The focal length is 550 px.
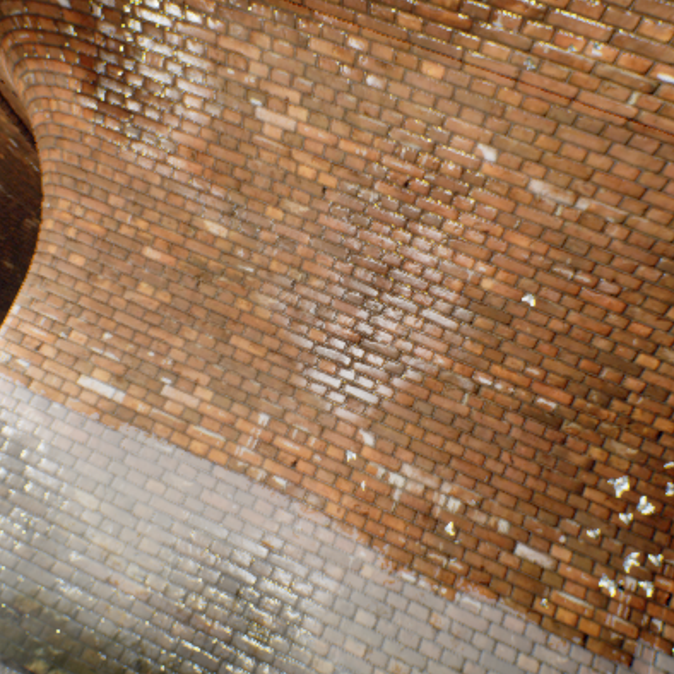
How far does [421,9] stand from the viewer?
2714 millimetres

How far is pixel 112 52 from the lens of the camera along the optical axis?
3.82 metres

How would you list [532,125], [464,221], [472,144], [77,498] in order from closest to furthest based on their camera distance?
[532,125] → [472,144] → [464,221] → [77,498]

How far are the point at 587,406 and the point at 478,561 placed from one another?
134 centimetres

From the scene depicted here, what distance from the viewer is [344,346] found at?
13.6 ft

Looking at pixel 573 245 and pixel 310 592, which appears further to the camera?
pixel 310 592

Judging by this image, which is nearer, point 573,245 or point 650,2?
point 650,2

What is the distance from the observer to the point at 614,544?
3884mm

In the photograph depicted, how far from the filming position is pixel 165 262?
14.1ft

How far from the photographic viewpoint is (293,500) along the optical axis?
398 centimetres

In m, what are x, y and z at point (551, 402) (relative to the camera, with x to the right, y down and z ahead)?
(1.54, 0.47, 3.95)

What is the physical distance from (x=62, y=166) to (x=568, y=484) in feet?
15.0

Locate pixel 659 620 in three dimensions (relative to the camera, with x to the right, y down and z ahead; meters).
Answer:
(2.09, 1.83, 3.60)

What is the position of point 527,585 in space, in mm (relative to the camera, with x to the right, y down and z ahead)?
(1316, 1713, 3834)

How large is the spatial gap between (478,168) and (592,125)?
27.2 inches

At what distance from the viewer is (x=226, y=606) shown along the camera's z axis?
3.78 m

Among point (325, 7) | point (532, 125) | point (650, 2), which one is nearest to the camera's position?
point (650, 2)

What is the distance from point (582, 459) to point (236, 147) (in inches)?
132

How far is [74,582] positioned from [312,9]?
13.0 ft

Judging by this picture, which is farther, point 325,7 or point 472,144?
point 472,144

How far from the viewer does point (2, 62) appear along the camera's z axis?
458 cm

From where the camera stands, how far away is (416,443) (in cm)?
406

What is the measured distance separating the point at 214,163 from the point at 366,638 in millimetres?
3502
